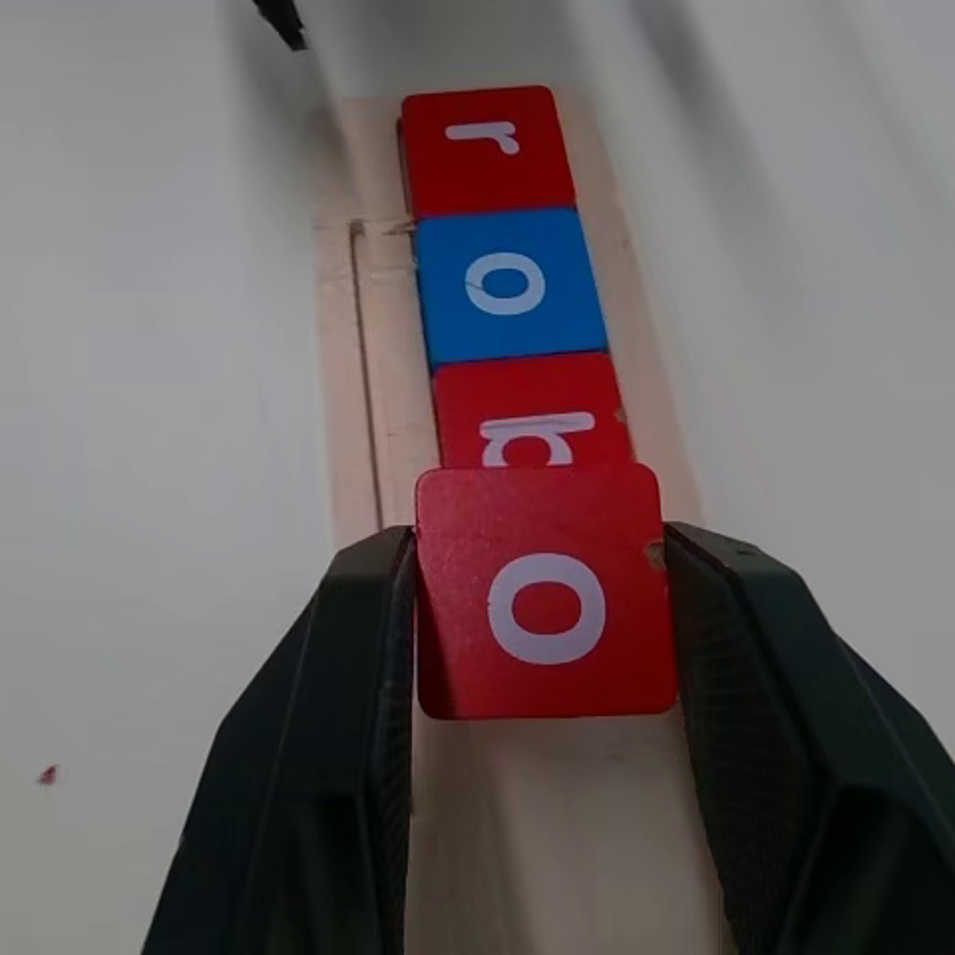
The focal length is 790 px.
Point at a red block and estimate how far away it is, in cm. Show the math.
Location: (542, 607)
Edge pixels: (540, 471), (548, 717)
Size in pixels = sqrt((548 - 540)**2 + (717 - 471)**2) = 246 px
Actual size ~ 2.9 cm
Depth = focal length * actual size / size in pixels = 790 * 2.9 / 246 = 9.3 cm
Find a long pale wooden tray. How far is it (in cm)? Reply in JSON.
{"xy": [556, 826], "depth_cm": 10.5}
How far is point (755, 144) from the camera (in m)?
0.164
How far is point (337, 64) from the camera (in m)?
0.164
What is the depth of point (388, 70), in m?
0.164
